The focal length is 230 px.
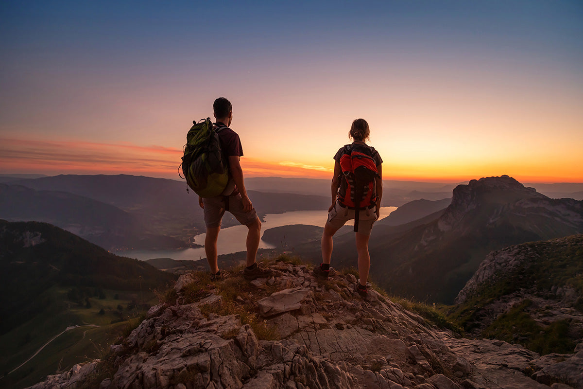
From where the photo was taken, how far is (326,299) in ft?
15.9

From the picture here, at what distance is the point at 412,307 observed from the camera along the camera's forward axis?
21.0 ft

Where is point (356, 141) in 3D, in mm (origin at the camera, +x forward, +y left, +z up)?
(4645, -1296, 1063)

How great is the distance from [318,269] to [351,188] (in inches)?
91.8

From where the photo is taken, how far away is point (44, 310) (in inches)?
3110

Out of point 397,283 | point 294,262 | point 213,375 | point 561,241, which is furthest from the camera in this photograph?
point 397,283

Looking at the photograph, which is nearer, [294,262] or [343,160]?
[343,160]

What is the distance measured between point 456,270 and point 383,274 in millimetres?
19361

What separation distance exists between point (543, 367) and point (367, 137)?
14.4 feet

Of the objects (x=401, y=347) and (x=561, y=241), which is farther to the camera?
(x=561, y=241)

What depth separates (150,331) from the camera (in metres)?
3.51

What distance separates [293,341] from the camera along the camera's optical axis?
10.8ft

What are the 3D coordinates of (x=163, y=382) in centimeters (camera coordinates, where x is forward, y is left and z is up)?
(224, 123, -181)

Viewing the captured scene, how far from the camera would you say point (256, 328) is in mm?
3336

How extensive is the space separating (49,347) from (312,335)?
93.0 meters

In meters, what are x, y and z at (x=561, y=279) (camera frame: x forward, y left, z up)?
(7.96, -9.26, -2.92)

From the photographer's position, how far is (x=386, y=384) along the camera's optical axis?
116 inches

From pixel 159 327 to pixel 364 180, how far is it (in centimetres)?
405

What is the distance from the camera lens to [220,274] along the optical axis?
514 cm

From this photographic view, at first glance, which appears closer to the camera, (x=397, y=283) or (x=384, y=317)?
(x=384, y=317)

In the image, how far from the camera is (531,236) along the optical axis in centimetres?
6538

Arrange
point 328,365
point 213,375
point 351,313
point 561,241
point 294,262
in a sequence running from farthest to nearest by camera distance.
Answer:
point 561,241 > point 294,262 > point 351,313 > point 328,365 > point 213,375

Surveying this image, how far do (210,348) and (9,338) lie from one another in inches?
4611
